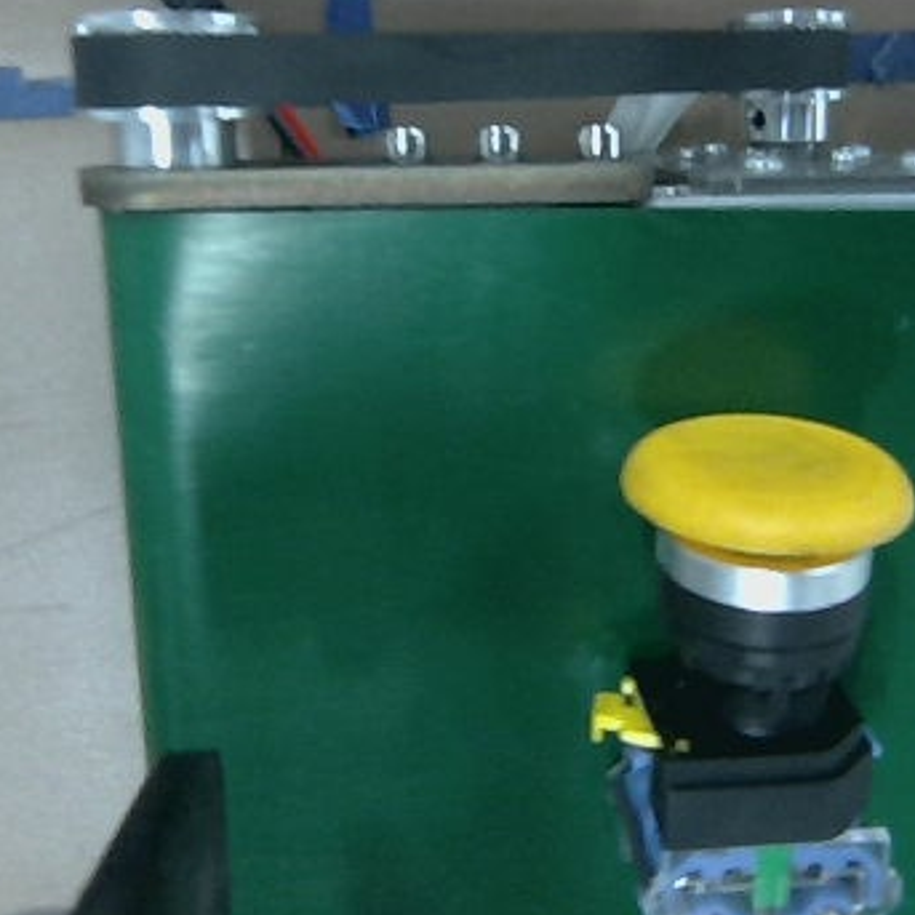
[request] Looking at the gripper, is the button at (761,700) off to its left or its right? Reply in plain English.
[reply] Measured against the claw, the button at (761,700) lies right.
